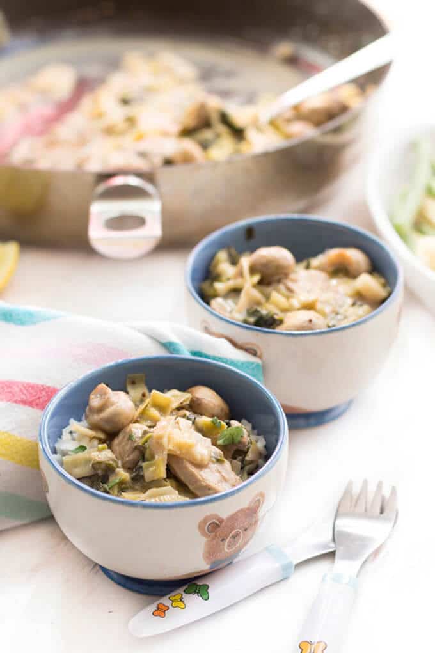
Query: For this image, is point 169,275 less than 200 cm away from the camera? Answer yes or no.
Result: Yes
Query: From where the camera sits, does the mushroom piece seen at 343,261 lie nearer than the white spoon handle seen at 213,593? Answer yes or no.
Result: No
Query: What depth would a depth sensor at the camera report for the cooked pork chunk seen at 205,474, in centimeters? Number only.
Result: 58.7
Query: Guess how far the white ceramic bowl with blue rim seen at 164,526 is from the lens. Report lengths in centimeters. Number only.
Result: 56.3
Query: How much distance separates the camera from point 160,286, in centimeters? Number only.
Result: 85.0
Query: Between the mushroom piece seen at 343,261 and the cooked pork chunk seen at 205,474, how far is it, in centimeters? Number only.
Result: 20.0
